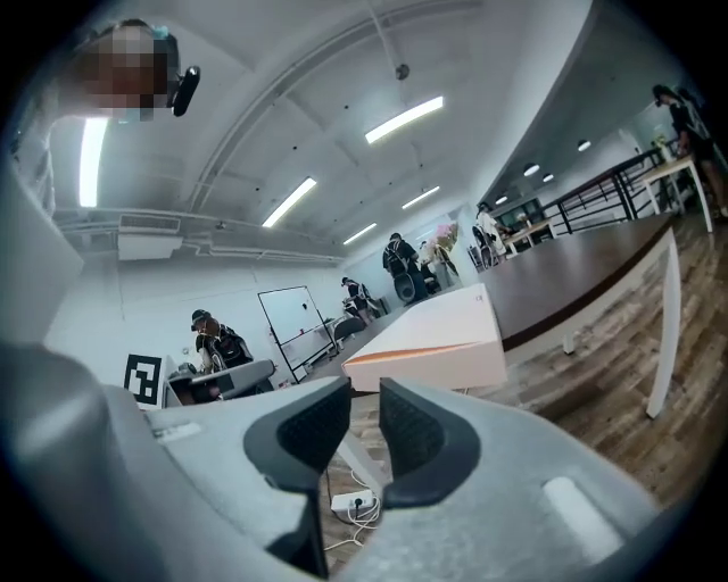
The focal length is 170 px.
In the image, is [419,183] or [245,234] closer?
[245,234]

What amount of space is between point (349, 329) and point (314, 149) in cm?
323.9

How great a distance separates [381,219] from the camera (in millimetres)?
6114

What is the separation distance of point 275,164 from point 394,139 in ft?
8.382

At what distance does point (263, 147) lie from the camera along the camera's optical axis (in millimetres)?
2020

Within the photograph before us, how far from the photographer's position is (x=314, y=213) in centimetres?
468.1

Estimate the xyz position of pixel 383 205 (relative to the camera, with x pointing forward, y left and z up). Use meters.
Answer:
(5.943, -0.722, 3.271)

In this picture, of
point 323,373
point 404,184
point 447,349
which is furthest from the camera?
point 404,184

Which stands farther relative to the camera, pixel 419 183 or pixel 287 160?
pixel 419 183

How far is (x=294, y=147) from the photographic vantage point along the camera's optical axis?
2335 mm

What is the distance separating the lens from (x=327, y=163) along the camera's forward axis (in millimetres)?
3066

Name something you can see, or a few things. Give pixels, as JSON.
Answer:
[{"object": "folder", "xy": [438, 331]}]

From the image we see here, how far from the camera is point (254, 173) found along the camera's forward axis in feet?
7.910

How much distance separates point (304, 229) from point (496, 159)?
18.490ft

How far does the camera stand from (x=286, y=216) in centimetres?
416.2

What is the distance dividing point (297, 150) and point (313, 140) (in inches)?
13.23

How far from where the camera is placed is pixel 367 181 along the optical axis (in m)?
4.291

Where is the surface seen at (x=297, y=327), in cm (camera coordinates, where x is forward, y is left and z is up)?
(305.4, 124.6, -64.6)
